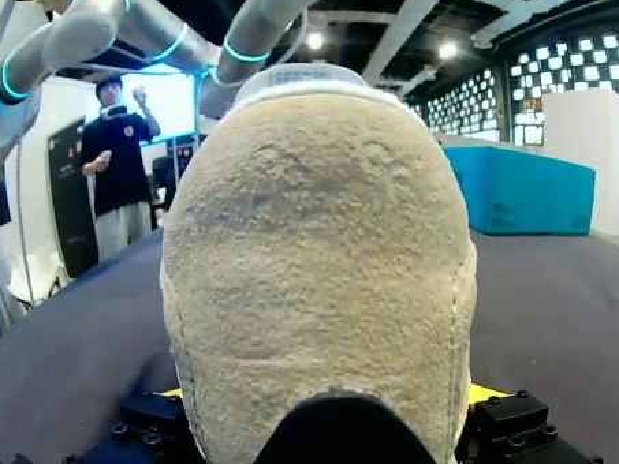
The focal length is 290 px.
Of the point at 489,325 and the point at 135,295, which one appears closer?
the point at 489,325

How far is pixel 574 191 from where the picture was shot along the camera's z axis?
36.0 centimetres

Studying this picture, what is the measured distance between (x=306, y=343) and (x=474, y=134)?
7452 millimetres

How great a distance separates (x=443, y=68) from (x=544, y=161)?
24.922 ft

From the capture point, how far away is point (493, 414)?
5.4 centimetres

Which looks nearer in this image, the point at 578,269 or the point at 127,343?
the point at 127,343

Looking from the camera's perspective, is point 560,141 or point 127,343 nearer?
point 127,343

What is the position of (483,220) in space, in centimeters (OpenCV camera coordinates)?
(26.8, -2.6, 39.1)

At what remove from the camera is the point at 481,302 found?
19.6 centimetres

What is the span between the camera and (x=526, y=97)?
4.431 m

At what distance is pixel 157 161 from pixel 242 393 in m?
4.666

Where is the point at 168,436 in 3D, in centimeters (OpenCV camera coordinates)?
(-4.1, 5.4, 5.7)

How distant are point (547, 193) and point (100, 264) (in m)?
0.767

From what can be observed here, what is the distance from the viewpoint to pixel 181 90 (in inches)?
71.05

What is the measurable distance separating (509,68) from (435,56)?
1.835 metres

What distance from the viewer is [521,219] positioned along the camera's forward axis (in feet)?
1.233

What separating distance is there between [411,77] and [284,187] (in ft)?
27.126

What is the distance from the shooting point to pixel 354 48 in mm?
5688

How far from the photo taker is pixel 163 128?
6.127 ft

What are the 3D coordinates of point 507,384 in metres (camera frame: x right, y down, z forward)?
(0.104, 0.077, 0.108)

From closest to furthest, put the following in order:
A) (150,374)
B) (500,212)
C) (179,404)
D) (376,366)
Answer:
(376,366) → (179,404) → (150,374) → (500,212)

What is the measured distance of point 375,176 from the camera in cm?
5.2

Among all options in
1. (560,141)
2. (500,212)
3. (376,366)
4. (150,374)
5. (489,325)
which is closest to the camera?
(376,366)
